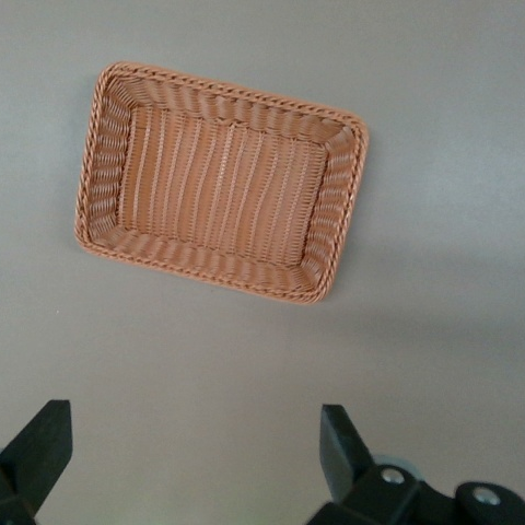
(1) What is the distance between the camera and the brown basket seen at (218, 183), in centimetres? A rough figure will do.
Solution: 59 centimetres.
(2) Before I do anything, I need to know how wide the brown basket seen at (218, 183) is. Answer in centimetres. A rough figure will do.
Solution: 34 centimetres.
